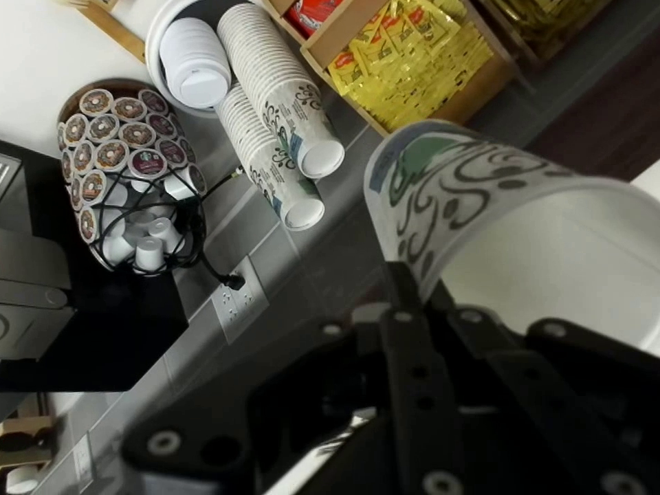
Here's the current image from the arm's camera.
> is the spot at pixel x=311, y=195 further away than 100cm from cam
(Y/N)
N
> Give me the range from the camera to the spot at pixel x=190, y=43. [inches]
about 28in
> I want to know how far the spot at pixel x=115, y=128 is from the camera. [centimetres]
about 70cm
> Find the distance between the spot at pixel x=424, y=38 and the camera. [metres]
about 0.55m
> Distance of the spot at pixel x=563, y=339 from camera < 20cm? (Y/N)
Y
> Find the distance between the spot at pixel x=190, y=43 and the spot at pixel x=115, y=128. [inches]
about 6in
